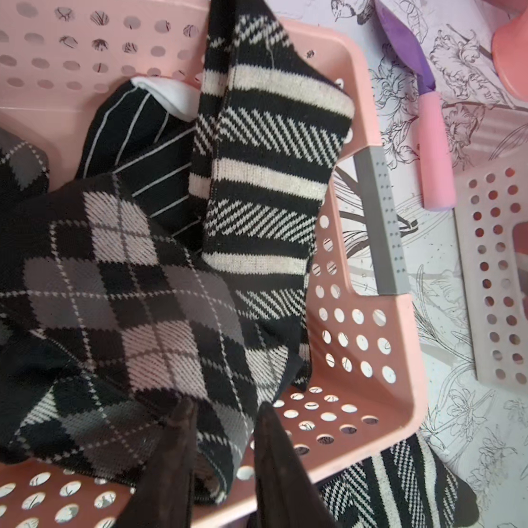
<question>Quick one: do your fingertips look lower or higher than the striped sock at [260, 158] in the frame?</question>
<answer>Lower</answer>
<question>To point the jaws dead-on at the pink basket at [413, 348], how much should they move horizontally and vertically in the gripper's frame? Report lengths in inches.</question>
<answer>Right by 3.9 inches and down by 1.5 inches</answer>
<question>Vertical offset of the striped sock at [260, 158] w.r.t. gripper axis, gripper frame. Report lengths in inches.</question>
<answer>Up by 1.8 inches</answer>
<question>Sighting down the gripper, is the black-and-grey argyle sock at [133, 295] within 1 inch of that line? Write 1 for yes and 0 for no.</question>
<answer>0</answer>
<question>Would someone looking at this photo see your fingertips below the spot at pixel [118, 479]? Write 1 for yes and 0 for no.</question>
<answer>0</answer>
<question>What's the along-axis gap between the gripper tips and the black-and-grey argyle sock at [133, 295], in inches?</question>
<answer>2.4 inches</answer>
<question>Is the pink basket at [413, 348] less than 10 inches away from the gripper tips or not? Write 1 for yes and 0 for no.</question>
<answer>1</answer>
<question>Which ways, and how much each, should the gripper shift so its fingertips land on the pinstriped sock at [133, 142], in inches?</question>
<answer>Left by 2.3 inches, up by 1.9 inches and forward by 5.6 inches</answer>
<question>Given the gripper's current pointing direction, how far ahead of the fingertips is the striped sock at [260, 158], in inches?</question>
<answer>4.4 inches</answer>
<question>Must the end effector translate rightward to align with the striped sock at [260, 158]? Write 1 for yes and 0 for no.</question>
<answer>1</answer>
